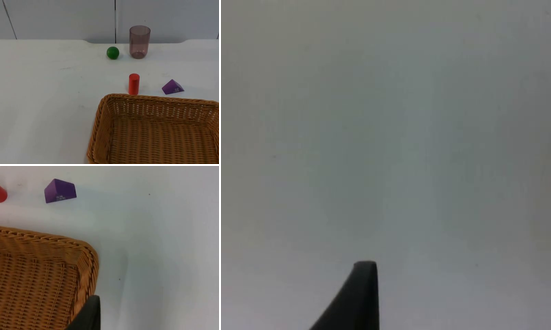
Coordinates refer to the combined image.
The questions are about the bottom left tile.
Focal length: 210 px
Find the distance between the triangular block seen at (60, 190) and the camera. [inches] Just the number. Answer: 14.6
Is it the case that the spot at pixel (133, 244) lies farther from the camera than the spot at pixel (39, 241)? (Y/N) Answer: Y
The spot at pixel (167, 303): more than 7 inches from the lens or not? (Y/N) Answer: Y
